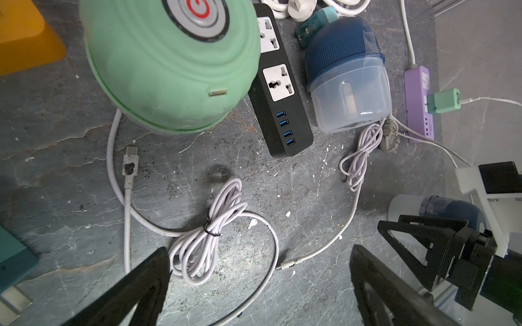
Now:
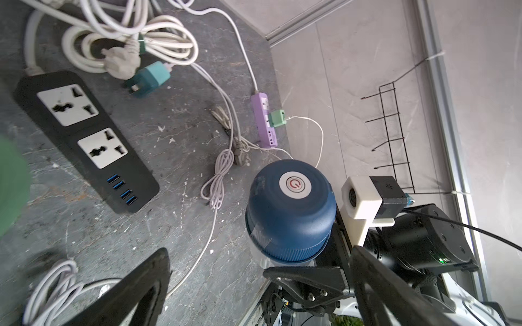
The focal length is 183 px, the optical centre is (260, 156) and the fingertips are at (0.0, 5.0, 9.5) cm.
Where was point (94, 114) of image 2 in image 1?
[276, 48]
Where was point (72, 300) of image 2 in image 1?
[234, 219]
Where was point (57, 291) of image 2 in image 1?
[230, 201]
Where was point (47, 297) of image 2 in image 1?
[224, 203]
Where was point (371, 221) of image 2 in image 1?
out of view
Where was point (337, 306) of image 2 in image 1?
out of view
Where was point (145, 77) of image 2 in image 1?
[319, 17]
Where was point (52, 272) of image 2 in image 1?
[230, 182]
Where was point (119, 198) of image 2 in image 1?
[282, 137]
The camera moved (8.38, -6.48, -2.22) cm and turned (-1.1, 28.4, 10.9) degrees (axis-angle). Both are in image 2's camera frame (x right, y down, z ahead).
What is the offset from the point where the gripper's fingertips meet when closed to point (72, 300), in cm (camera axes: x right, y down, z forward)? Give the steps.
Match in image 1: (234, 219)
Lens distortion: small
With the camera's turn undone = (234, 219) rotated by (1.1, -28.4, -10.9) degrees = (143, 242)
Disparity in x = 143 - 72 = 71 px
Pixels from centre = 143 - 260 = -117 px
Depth = (focal length * move right - pixels from centre * move ahead) / disparity = (183 * 8.38 - (-117) * (-2.22)) / 71 = (1533.54 - 259.74) / 71 = 1273.8 / 71 = 17.9 cm
Right of the camera ≈ -18.4 cm
Down from the camera ≈ 13.3 cm
From the fingertips = (right, down, depth) - fingertips = (-18.4, 13.3, 17.9) - (0.0, 5.0, 9.5) = (-18.4, 8.3, 8.4) cm
Between the fingers? no
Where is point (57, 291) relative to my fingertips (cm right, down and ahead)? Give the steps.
Match in image 1: (230, 201)
Lens distortion: small
With the camera's turn undone = (230, 201) rotated by (1.1, -28.4, -10.9) degrees = (132, 223)
Disparity in x = 132 - 57 = 75 px
Pixels from centre = 132 - 260 = -128 px
Depth = (focal length * move right - pixels from centre * move ahead) / disparity = (183 * 8.38 - (-128) * (-2.22)) / 75 = (1533.54 - 284.16) / 75 = 1249.38 / 75 = 16.7 cm
Right of the camera ≈ -18.6 cm
Down from the camera ≈ 11.6 cm
From the fingertips = (right, down, depth) - fingertips = (-18.6, 11.6, 16.7) - (0.0, 5.0, 9.5) = (-18.6, 6.6, 7.2) cm
Between the fingers? no
